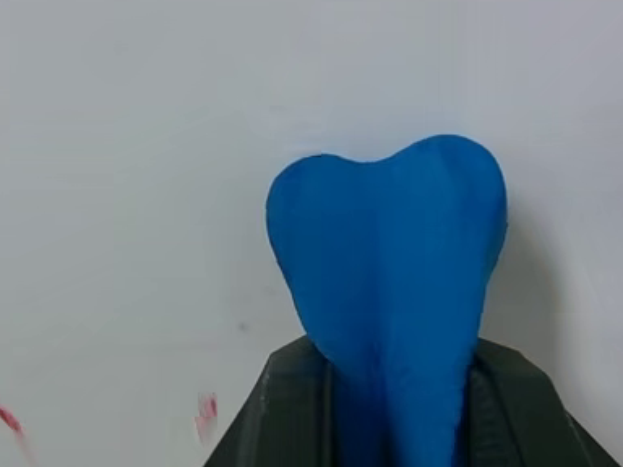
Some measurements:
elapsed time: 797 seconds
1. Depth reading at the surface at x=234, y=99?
102 mm
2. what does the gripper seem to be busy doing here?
it looks like it's wiping red marks off a white surface with the thing it's holding.
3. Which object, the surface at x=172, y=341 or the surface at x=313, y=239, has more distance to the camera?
The surface at x=172, y=341
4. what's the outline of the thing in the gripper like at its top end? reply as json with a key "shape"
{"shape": "two rounded lobes with a shallow dip between them"}
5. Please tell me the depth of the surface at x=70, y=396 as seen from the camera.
124 mm
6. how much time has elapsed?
797 seconds have elapsed.
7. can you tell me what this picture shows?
a dark gripper is holding a soft-looking blue object against a white surface that has a few red smudges on it.
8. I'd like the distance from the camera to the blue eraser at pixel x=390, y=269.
87 mm
